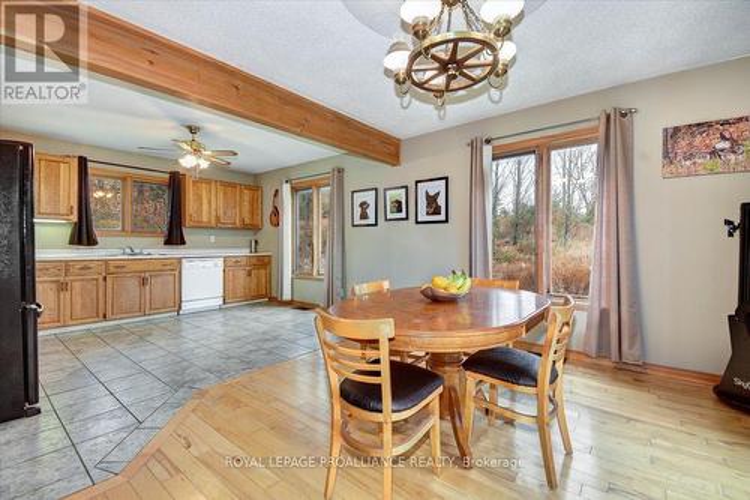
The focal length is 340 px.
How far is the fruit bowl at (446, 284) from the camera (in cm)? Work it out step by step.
Endpoints: (422, 294), (471, 280)
Physical span ≈ 32.4 cm
Span in the image = sqrt((471 - 422)^2 + (294 - 280)^2) = 51 px
Distance from the camera = focal length * physical span / span in the image = 340 * 32.4 / 51 = 216.0 cm
